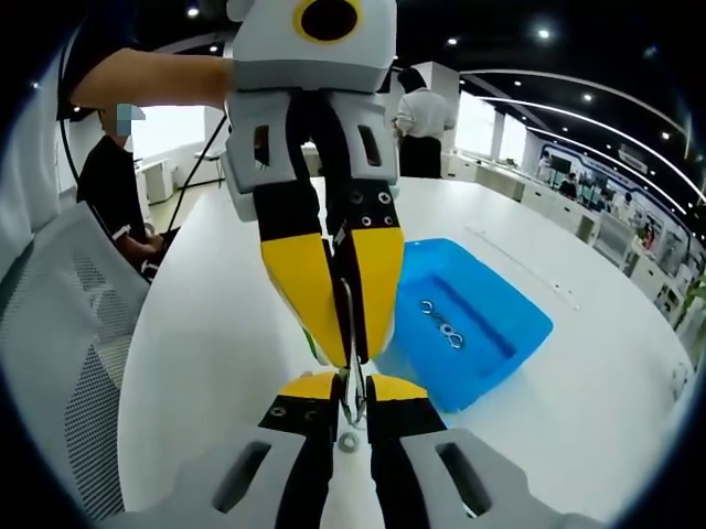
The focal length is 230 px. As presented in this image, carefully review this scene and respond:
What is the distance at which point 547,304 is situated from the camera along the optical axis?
254 mm

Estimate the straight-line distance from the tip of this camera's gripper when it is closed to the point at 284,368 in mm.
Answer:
76

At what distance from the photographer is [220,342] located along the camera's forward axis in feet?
0.589

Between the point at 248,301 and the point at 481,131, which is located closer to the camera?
the point at 248,301

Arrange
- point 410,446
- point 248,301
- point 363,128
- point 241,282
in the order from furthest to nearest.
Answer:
point 241,282 → point 248,301 → point 363,128 → point 410,446

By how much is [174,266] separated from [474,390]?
0.374 metres

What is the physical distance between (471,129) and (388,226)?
5667 millimetres

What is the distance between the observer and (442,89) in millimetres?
3088

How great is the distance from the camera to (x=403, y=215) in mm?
474

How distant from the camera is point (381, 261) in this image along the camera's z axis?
8.3cm

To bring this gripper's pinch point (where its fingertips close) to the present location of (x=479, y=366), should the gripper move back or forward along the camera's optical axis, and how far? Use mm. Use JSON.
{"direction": "forward", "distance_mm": 50}

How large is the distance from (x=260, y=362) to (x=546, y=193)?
2.843m

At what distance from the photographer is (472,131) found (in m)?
4.060

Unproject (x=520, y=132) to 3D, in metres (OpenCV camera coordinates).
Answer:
(4.339, -3.619, 4.160)

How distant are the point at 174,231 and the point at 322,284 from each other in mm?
1033

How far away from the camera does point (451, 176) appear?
336.6 cm

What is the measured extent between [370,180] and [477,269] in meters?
0.195

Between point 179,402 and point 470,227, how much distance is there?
21.87 inches

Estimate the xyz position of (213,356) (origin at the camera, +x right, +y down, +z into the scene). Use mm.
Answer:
(-122, 74, 165)

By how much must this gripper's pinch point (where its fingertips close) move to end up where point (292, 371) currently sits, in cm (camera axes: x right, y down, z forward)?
(-5.2, 1.8, 4.2)

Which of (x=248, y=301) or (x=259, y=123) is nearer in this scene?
(x=259, y=123)

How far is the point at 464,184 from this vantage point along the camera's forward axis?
0.930 meters

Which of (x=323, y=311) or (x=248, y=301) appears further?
(x=248, y=301)

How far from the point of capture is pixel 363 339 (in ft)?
0.263

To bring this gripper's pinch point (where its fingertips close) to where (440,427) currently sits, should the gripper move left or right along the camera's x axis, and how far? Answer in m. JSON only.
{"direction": "right", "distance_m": 0.024}

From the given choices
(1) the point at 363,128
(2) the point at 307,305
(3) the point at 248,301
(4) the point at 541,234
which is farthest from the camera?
(4) the point at 541,234

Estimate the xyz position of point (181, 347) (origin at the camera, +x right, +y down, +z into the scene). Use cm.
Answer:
(-16.0, 7.1, 16.4)
